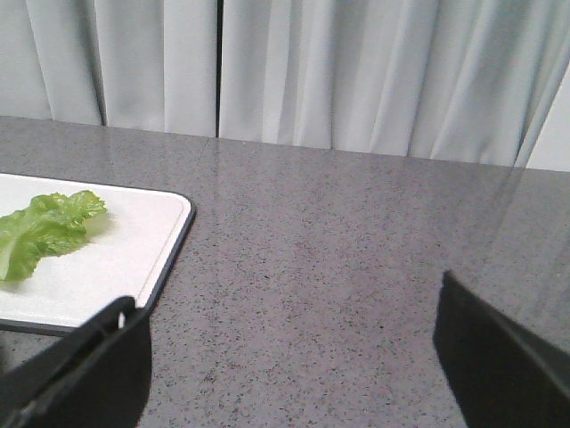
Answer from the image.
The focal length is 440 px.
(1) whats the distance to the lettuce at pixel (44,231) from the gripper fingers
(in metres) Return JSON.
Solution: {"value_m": 0.431}
